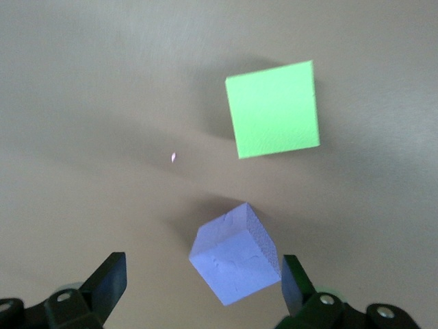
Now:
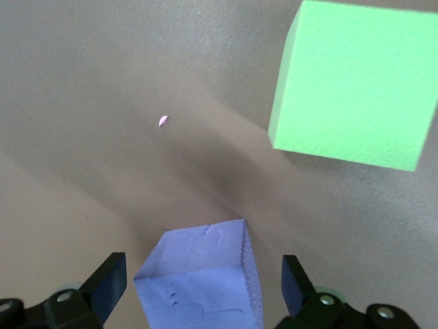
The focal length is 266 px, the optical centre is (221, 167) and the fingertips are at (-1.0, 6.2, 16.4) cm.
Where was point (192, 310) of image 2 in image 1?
[229, 265]
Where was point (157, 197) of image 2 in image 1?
[186, 207]
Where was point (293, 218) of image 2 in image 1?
[277, 191]
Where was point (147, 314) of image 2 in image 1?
[203, 277]
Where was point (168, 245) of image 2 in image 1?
[203, 234]
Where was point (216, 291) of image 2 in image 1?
[238, 250]
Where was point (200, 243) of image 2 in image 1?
[222, 226]
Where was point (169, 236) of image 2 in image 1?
[203, 228]
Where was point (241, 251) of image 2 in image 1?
[246, 222]
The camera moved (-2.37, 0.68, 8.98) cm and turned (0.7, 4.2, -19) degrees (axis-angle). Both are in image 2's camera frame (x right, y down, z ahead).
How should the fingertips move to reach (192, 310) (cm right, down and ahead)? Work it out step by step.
In image 1: (229, 265)
Lens distortion: small
Corrected for the turn = (229, 265) rotated by (-0.7, -4.2, 19) degrees = (177, 263)
Shift in y = 263 - 310 = -47 px
Pixels from centre = 263 - 167 = 96 px
Depth = (focal length * move down - pixels from centre * move ahead) / shift = (266 * 0.68 - 96 * 8.98) / (-47) = (180.88 - 862.08) / (-47) = -681.2 / (-47) = 14.5 cm
Right of the camera = (x - centre x) * depth / focal length = (192 - 221) * 14.5 / 266 = -1.6 cm
Down from the camera = (y - centre y) * depth / focal length = (310 - 167) * 14.5 / 266 = 7.8 cm
From the fingertips = (right, down, depth) - fingertips = (-1.6, 7.8, 14.5) - (-1.0, 6.2, 16.4) = (-0.6, 1.6, -1.9) cm
Would the fingertips close on that exact spot? maybe
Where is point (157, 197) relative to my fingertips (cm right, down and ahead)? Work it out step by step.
In image 1: (186, 207)
Lens distortion: small
Corrected for the turn = (186, 207) rotated by (-0.7, -4.2, 19) degrees = (154, 194)
Shift in x = 154 - 157 = -3 px, too small to triangulate
Depth ~ 19.7 cm
Right of the camera = (x - centre x) * depth / focal length = (157 - 221) * 19.7 / 266 = -4.7 cm
Down from the camera = (y - centre y) * depth / focal length = (197 - 167) * 19.7 / 266 = 2.2 cm
From the fingertips = (right, down, depth) - fingertips = (-4.7, 2.2, 19.7) - (-1.0, 6.2, 16.4) = (-3.7, -4.0, 3.3) cm
Would the fingertips close on that exact spot? no
